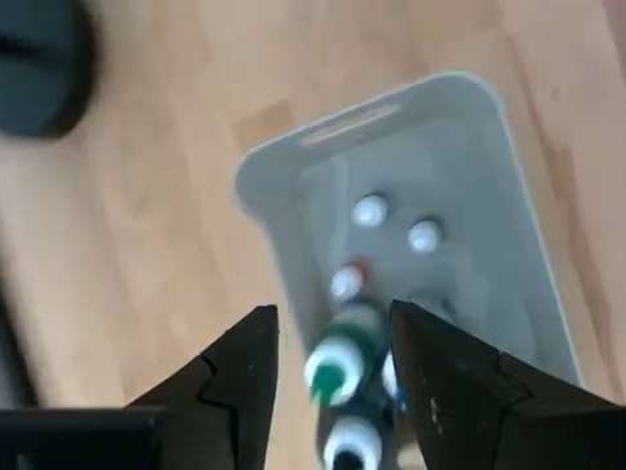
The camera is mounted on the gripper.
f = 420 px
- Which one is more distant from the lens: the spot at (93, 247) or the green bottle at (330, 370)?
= spot at (93, 247)
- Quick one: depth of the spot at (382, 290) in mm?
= 289
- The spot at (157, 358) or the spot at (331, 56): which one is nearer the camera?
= spot at (331, 56)
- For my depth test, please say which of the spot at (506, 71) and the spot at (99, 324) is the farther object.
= spot at (99, 324)
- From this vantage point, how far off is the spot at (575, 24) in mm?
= 239
